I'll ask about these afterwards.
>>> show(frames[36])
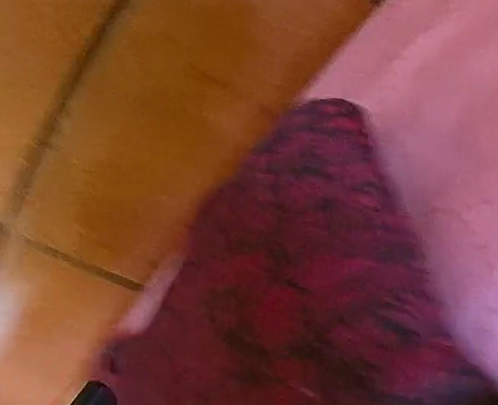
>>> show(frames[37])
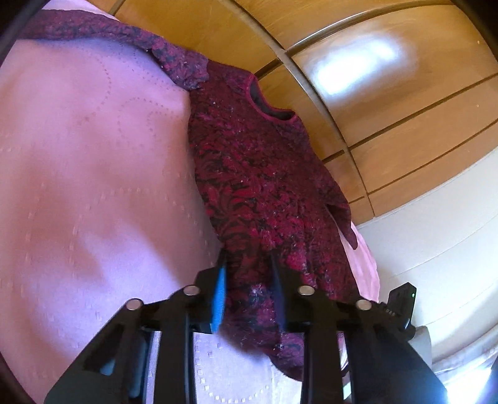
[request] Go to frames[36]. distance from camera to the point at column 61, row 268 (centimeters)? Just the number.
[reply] 49
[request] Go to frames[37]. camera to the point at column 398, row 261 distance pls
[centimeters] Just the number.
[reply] 96
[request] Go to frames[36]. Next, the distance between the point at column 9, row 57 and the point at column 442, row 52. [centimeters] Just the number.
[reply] 36
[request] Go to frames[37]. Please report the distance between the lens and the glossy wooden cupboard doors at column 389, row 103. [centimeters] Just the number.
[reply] 43
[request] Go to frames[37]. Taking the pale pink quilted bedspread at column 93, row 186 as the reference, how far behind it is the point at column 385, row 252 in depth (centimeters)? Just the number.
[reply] 95
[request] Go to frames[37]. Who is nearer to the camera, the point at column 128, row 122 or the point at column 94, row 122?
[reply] point at column 94, row 122
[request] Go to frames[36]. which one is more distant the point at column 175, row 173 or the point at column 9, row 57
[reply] point at column 175, row 173
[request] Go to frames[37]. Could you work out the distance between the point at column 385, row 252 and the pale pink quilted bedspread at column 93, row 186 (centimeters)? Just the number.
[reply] 145
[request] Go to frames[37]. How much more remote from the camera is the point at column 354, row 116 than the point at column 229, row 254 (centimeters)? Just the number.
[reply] 37
